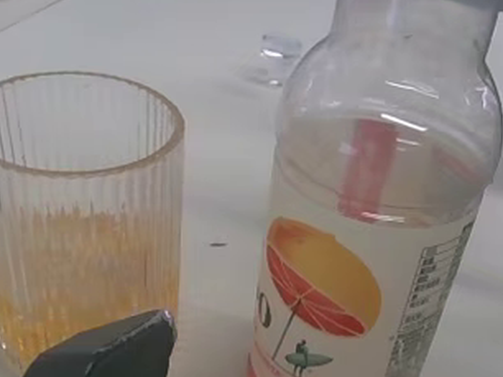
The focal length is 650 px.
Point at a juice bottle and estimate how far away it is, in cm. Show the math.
Pixel: (392, 116)
Opposite edges: (277, 144), (491, 177)
Size in pixels = √((491 - 277)² + (177 - 144)²) = 217 px
Physical size ≈ 5.8 cm
Distance = focal length · physical size / size in pixels = 650 · 5.8 / 217 = 17.4 cm
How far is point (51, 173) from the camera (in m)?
0.183
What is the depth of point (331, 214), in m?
0.170
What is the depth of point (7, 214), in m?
0.192
